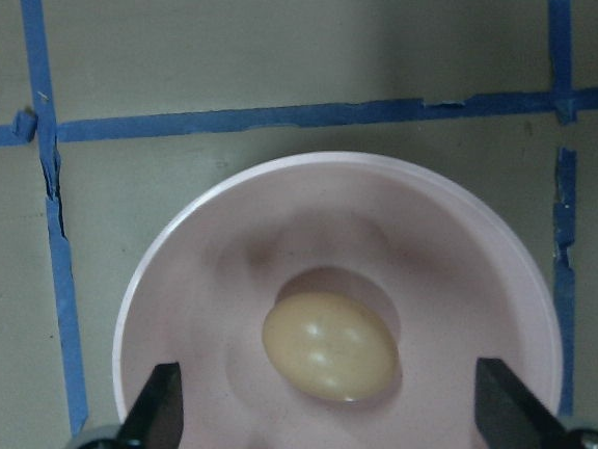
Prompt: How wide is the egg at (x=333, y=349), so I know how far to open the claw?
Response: The physical width of the egg at (x=333, y=349) comes out to 5.6 cm.

